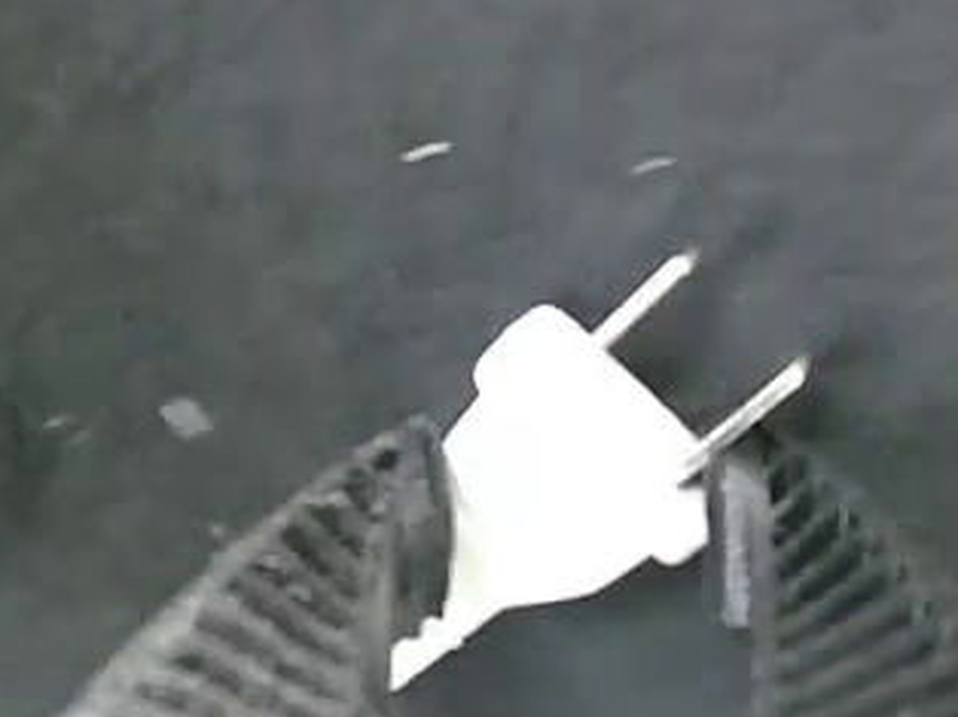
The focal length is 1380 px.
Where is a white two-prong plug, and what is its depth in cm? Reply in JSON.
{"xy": [575, 474], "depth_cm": 12.0}
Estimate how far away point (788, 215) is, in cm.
12.1
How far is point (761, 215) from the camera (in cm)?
12.1
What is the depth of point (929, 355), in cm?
12.2
